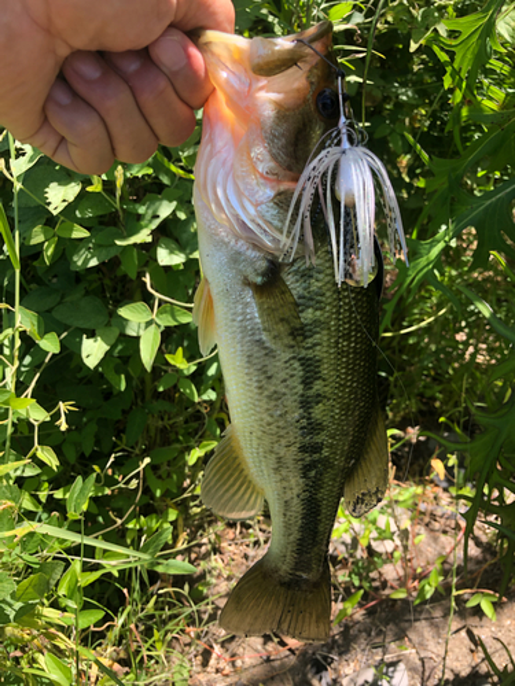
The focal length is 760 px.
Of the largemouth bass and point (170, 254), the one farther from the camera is point (170, 254).
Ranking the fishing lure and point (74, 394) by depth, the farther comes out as point (74, 394).
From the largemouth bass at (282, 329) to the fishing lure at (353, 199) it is 8.5 centimetres.
